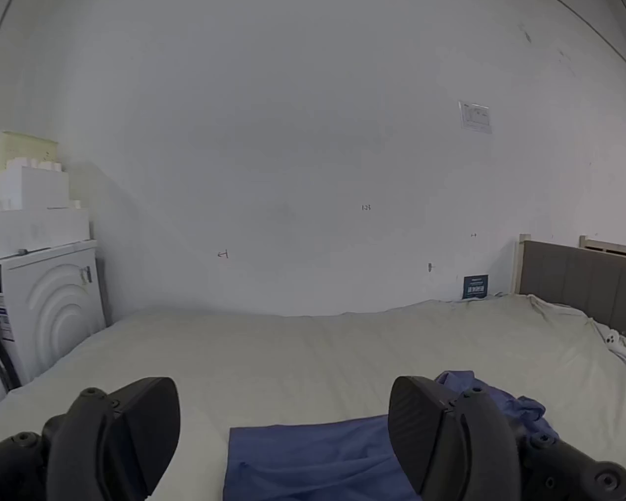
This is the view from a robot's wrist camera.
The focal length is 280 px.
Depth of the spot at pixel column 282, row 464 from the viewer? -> Somewhere near 38.9 cm.
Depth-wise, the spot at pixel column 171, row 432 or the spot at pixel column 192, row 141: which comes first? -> Should be the spot at pixel column 171, row 432.
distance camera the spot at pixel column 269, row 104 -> It's about 115.1 cm away.
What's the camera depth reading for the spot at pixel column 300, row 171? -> 120.2 cm, roughly.
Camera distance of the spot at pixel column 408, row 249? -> It's roughly 130.0 cm from the lens.
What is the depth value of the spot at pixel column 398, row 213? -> Its depth is about 127.5 cm.
